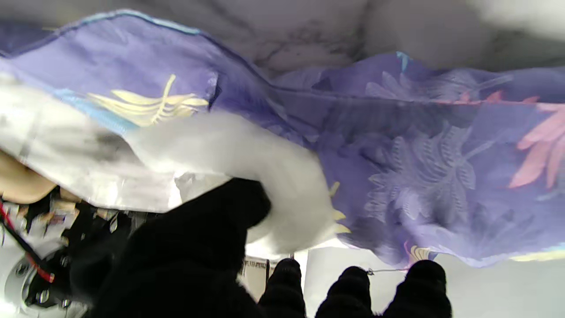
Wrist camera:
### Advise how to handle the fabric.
Pinch an edge gently and avoid snagging it

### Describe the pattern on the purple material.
Flowers and leaves

### What's the z-distance of the surface at (352, 190) from the camera?
Around 11.8 centimetres.

### How far is it from the surface at (352, 190) over to the point at (397, 155)?
Best guess: 2.8 centimetres.

### Which one is closer to the lens, the surface at (283, 60) or the surface at (410, 106), in this image?
The surface at (410, 106).

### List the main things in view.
Fabric, black gripper fingers, cluttered background items

### Tell me the distance from the viewpoint to the point at (397, 155).
Approximately 11.7 centimetres.

